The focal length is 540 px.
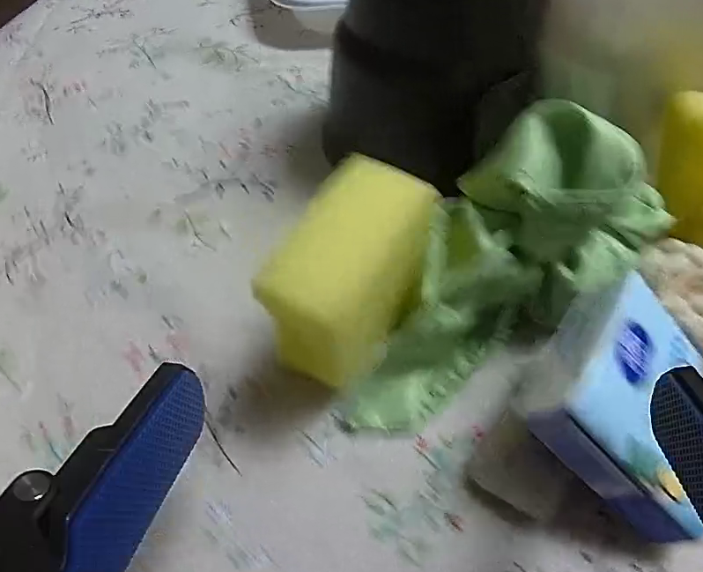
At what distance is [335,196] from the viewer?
0.143 meters

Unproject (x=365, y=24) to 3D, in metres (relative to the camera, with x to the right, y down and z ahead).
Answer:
(0.003, -0.095, 0.184)

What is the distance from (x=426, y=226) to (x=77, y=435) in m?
0.136

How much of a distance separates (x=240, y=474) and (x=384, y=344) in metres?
0.063

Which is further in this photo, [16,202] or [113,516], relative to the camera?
[16,202]

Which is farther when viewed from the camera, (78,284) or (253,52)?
(253,52)

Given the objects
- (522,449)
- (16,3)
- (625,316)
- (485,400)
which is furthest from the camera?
(16,3)

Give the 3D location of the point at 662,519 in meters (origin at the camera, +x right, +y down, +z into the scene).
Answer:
(0.087, 0.072, 0.129)

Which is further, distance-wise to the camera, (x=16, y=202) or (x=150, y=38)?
(x=150, y=38)

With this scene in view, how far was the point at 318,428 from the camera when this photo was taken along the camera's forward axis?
174 millimetres

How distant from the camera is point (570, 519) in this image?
0.155 m

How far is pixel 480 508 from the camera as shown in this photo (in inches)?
6.26

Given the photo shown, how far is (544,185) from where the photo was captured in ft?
0.472

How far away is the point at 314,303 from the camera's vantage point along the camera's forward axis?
0.127 m

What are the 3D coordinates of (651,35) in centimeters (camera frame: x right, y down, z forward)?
(11.5, -9.6, 17.1)

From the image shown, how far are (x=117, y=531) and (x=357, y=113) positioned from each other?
0.579ft

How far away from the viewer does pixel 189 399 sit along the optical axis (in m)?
0.115

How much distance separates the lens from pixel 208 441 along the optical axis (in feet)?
0.558

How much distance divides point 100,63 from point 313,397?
24.2 centimetres

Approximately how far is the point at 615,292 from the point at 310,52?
0.229m

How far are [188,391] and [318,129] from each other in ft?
0.570

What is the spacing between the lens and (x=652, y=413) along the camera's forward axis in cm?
10.4

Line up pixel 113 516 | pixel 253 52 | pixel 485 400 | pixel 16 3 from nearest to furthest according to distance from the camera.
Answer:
pixel 113 516 → pixel 485 400 → pixel 253 52 → pixel 16 3
